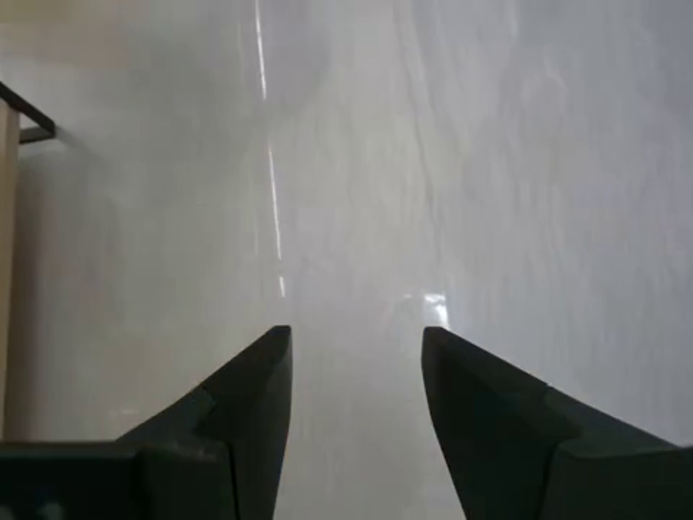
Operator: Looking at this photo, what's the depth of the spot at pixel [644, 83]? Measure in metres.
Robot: ~0.311 m
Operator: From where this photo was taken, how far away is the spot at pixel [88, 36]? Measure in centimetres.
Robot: ~34.9 cm
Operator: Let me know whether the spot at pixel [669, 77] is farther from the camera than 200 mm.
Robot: Yes
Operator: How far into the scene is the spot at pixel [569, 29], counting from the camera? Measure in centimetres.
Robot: ~32.3 cm
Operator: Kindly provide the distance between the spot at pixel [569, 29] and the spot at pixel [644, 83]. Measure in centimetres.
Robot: ~6.0 cm
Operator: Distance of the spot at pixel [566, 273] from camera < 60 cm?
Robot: Yes
